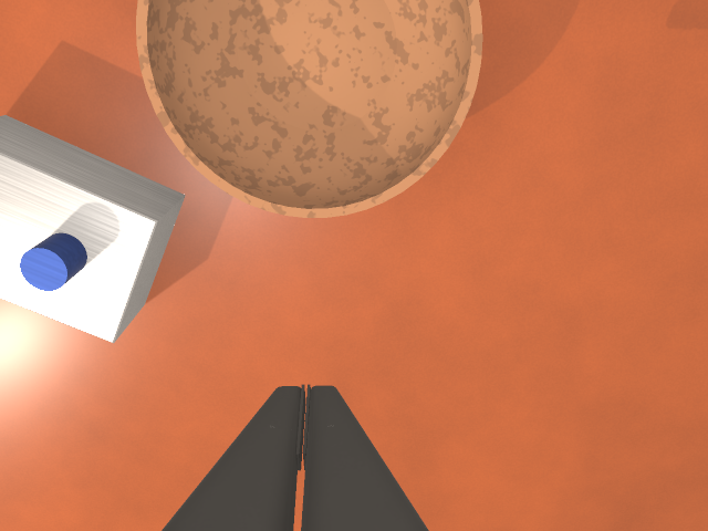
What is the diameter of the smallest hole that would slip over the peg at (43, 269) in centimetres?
1.4
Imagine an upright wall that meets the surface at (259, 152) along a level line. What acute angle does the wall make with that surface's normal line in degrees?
43
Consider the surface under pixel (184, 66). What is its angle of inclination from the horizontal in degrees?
54
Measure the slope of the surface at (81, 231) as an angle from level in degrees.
0
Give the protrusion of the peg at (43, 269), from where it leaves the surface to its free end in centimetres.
1.4
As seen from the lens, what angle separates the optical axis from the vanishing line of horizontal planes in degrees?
67
